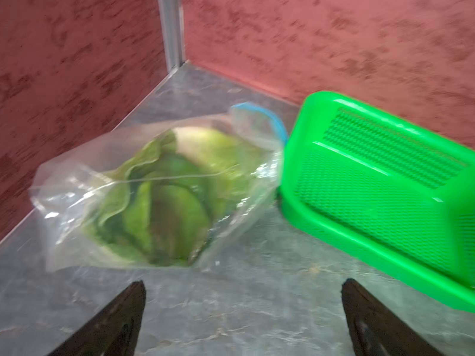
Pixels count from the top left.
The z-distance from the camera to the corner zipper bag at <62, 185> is 11.8 centimeters.
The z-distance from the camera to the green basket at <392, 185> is 40.2 centimeters.
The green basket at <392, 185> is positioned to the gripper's right.
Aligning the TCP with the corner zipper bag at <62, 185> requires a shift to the left.
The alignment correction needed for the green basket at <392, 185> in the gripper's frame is 30.0 centimeters to the right and 10.8 centimeters down.
